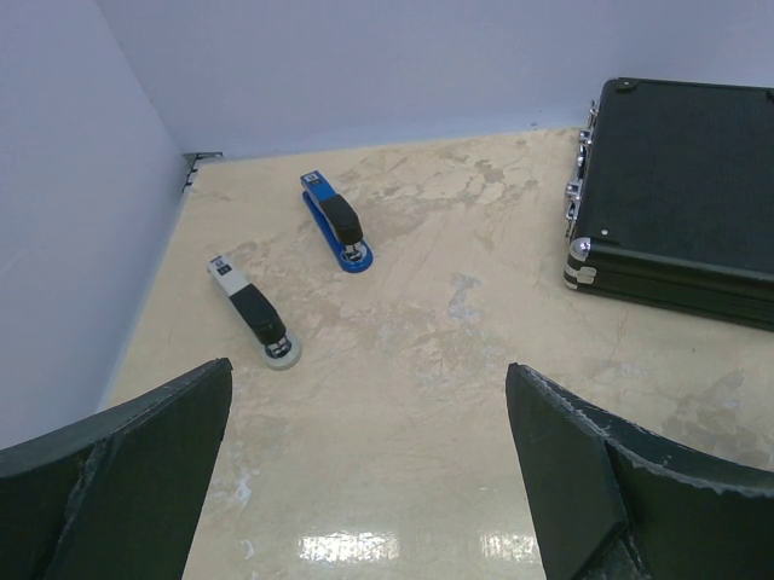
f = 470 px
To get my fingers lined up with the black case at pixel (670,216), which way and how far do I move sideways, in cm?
Estimate: 25.9 cm right.
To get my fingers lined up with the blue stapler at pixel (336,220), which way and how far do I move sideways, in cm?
Estimate: 4.8 cm left.
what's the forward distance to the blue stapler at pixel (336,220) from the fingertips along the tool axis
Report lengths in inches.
About 11.5 in along the axis.
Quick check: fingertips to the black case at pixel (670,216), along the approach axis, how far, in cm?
Approx. 25.1 cm.
